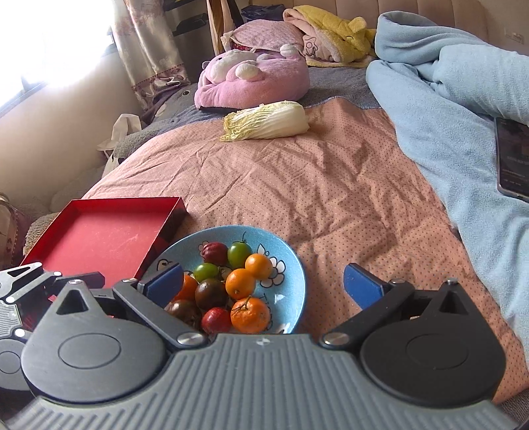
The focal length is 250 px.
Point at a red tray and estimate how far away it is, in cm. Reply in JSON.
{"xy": [114, 237], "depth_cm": 37.9}
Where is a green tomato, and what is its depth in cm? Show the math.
Pixel: (239, 251)
Opposite edges: (231, 267), (245, 243)
Apparent size = sqrt((245 - 231)^2 + (267 - 243)^2) = 28 px
True size: about 3.4 cm
Distance from the camera = focal length * true size / apparent size = 250 * 3.4 / 28 = 30.4 cm
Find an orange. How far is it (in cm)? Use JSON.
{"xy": [250, 314], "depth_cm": 21.7}
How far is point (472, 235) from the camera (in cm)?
20.7
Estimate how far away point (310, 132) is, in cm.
50.9
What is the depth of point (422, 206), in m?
0.30
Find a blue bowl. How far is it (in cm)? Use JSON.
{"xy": [283, 291], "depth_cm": 25.9}
